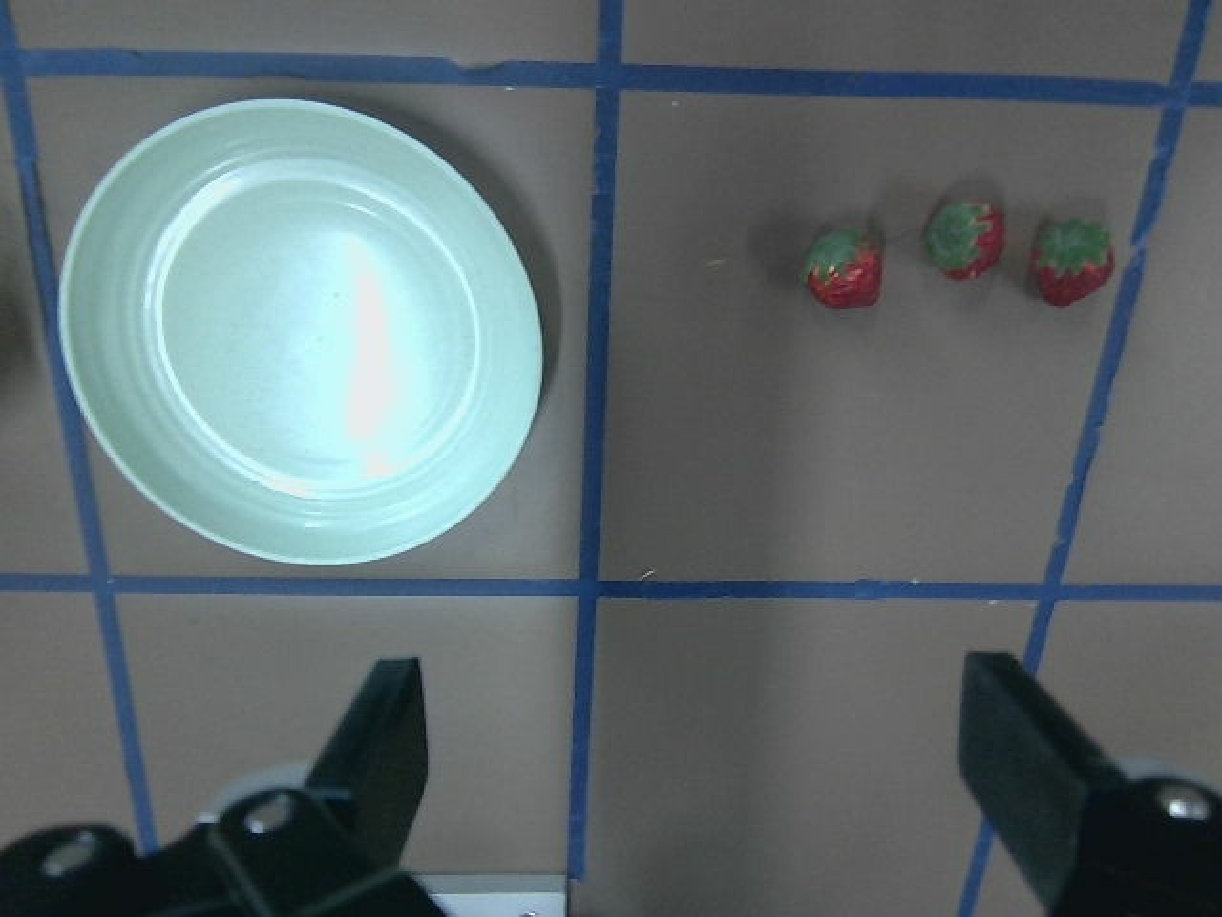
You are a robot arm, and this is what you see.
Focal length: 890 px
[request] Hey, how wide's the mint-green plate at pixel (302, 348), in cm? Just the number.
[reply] 19.6
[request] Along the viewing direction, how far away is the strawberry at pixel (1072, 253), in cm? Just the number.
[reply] 36.8
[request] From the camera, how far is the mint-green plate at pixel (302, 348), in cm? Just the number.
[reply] 39.0
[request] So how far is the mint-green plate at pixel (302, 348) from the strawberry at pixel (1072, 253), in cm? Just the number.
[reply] 32.8
